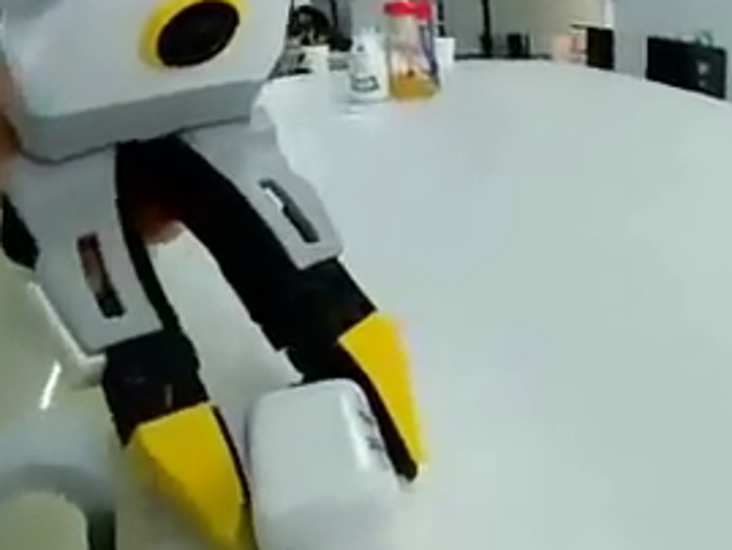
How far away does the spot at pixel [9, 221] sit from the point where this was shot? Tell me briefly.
Around 153 mm.
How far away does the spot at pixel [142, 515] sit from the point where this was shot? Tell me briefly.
Around 162 mm.
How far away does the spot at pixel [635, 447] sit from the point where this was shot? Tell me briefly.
Around 176 mm.
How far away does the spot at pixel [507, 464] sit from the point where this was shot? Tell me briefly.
Around 175 mm.
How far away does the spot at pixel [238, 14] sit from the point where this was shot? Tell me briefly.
Around 143 mm.
